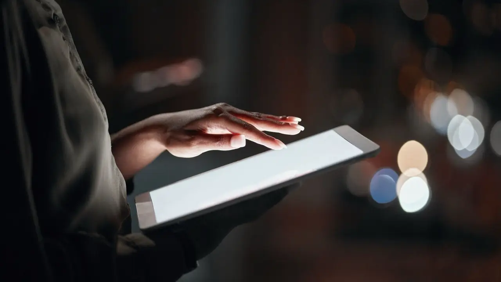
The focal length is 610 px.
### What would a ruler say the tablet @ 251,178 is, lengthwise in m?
0.235 m

